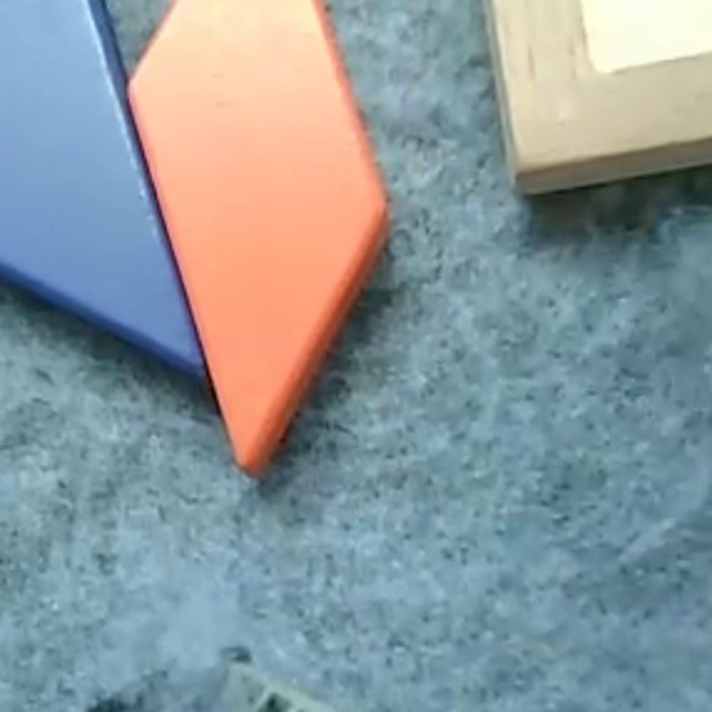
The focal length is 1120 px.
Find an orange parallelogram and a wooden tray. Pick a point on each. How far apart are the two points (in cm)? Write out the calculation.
Orange parallelogram: pixel (252, 133), depth ≈ 13.2 cm
Wooden tray: pixel (658, 43), depth ≈ 12.7 cm
Offset across the image ≈ 4.7 cm
Depth offset = 13.2 - 12.7 = 0.5 cm
Total distance = √(offset across the image² + depth offset²) = √(4.7² + 0.5²) = 4.7 cm
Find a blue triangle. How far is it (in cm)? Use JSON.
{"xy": [21, 175], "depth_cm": 13.7}
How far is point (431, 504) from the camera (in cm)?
13.6
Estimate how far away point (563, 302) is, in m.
0.135
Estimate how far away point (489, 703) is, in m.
0.133
